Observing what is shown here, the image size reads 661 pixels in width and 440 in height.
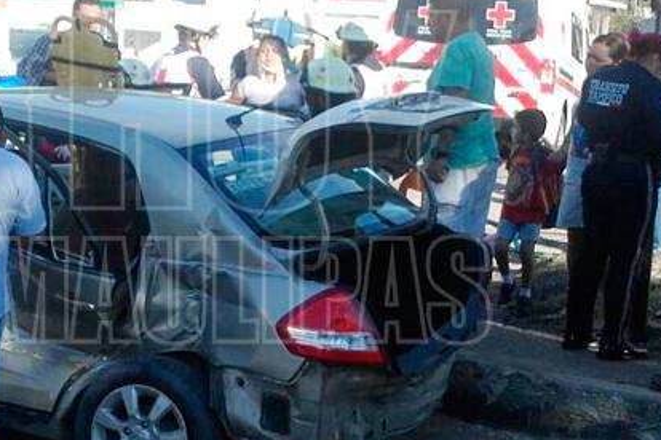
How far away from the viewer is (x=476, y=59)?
8.66m

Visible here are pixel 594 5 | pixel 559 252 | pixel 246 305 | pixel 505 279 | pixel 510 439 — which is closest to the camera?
pixel 246 305

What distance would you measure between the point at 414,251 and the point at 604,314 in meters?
2.43

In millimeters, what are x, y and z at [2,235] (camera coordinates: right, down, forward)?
(-1242, 58, 5573)

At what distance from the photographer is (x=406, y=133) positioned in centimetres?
605

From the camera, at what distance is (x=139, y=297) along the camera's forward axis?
586cm

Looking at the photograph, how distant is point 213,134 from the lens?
20.3ft

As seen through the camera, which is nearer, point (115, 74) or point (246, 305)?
point (246, 305)

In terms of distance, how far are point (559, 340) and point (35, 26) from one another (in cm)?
1597

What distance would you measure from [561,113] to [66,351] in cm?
1107

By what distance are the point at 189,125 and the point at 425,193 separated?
1.38m

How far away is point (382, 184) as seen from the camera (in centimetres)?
667

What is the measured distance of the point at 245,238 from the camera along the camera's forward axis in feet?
18.7

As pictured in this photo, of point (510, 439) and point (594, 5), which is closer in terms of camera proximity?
point (510, 439)

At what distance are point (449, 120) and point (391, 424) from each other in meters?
1.26

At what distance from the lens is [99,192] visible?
6.08 meters

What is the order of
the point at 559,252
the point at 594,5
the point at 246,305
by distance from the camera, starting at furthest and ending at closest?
the point at 594,5
the point at 559,252
the point at 246,305

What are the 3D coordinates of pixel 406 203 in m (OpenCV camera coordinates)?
(0.34, -0.08, 6.68)

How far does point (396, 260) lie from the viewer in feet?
20.2

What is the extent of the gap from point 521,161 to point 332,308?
4093mm

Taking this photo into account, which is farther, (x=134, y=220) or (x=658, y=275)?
(x=658, y=275)

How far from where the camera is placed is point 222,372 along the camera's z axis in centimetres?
570

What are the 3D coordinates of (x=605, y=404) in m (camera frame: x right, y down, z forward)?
(1.28, 0.86, 7.08)
